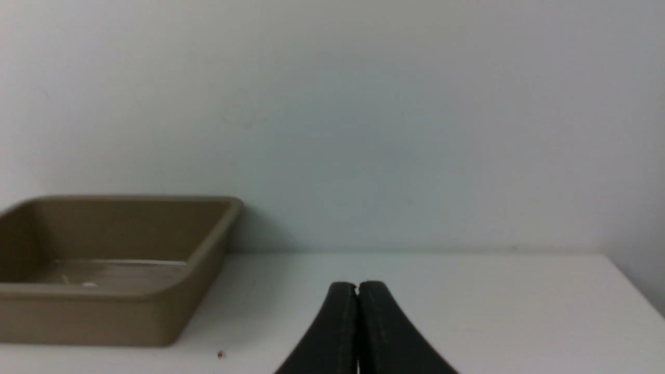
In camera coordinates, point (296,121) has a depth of 23 inches.
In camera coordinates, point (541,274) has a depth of 23 inches.
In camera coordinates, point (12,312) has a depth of 18 inches.
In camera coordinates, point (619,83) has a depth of 22 inches.
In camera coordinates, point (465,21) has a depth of 21 inches.
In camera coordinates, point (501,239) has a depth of 25 inches.
